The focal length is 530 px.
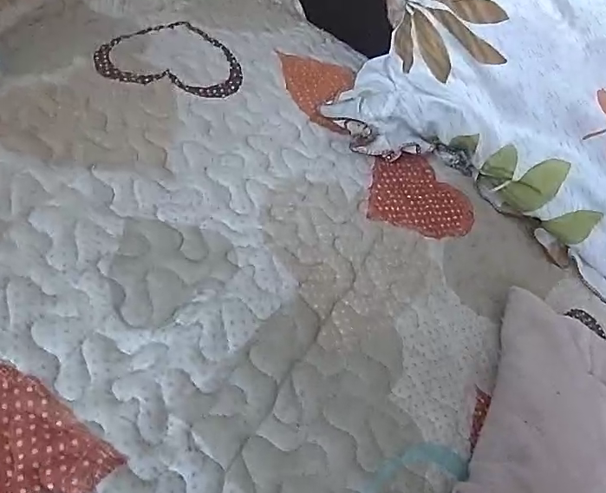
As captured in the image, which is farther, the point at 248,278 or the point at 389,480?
the point at 248,278

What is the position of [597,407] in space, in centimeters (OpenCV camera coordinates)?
(18.9, 9.0, 29.0)

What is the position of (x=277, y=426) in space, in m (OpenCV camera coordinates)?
(-0.010, 0.075, 0.214)

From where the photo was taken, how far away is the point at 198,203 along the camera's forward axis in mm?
279

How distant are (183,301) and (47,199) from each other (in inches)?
3.45

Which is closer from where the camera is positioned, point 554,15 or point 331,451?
point 331,451

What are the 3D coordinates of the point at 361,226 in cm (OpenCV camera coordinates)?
(3.5, -1.3, 32.2)

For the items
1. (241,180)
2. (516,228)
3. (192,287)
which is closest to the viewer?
(192,287)

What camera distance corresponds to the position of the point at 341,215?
1.045ft

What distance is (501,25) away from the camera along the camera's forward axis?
375 millimetres

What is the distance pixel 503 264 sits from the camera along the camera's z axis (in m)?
0.36

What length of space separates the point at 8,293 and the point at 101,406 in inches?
2.59

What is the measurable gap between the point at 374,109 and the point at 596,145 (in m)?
0.17

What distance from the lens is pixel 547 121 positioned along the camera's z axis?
0.37 m

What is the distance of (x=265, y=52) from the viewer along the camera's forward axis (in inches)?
16.75

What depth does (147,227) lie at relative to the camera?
0.26 meters

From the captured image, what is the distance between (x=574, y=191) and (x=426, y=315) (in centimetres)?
18.2

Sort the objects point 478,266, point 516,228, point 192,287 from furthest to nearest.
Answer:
point 516,228 > point 478,266 > point 192,287

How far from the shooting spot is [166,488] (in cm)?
17.4

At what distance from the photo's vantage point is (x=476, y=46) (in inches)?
14.95

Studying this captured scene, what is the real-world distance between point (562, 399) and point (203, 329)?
0.690 ft

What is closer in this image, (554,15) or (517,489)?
(517,489)

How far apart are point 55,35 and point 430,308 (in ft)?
1.05
